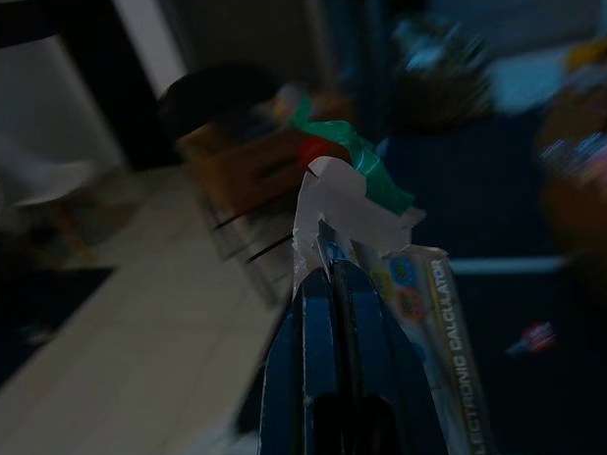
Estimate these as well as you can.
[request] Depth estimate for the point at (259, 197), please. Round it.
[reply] 102 cm
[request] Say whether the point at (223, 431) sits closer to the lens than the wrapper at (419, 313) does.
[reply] no
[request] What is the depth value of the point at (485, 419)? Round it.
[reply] 12 cm
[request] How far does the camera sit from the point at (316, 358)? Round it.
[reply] 7 cm
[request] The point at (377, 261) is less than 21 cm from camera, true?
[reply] yes
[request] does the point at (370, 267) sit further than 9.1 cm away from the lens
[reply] yes
